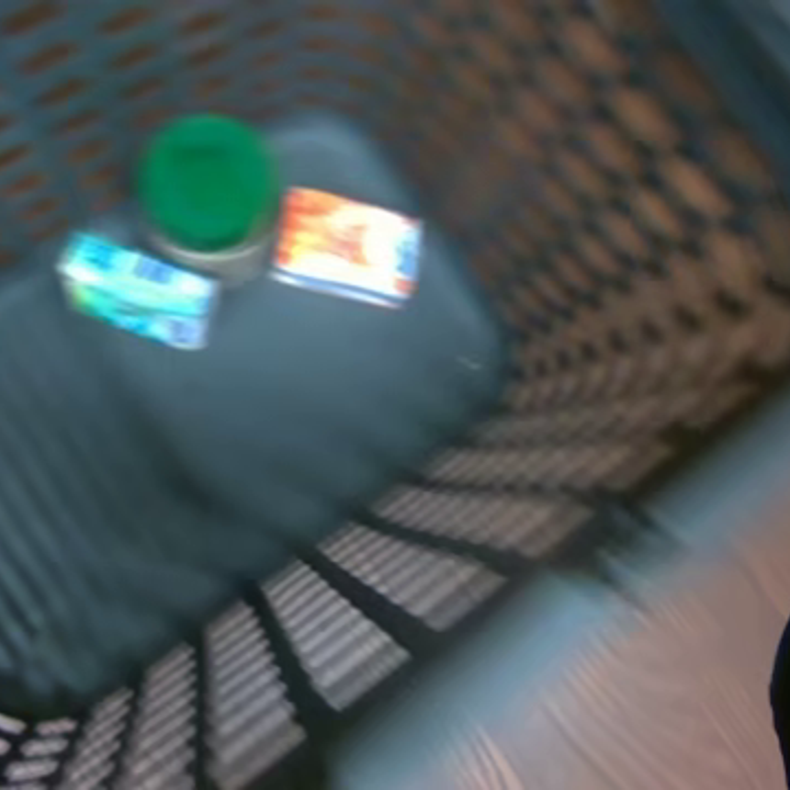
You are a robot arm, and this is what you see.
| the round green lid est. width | 67 millimeters |
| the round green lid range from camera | 354 millimeters |
